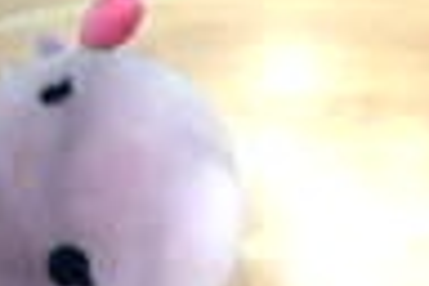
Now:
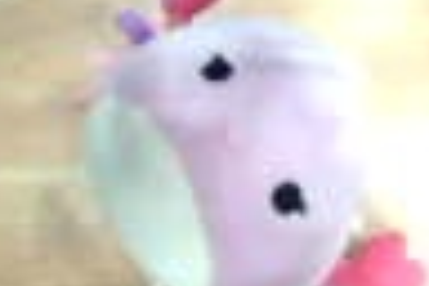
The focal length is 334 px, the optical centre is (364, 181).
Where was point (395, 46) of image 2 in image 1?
[288, 104]
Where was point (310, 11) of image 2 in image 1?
[194, 72]
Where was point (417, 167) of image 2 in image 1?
[324, 235]
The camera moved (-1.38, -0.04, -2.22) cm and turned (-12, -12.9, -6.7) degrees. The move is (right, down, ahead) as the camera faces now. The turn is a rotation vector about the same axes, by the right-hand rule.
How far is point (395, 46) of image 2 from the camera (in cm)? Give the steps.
In image 1: (288, 104)
Lens distortion: too large to triangulate
Estimated depth ~ 19.5 cm
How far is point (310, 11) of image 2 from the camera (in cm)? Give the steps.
In image 1: (194, 72)
Lens distortion: too large to triangulate
Estimated depth ~ 19.0 cm
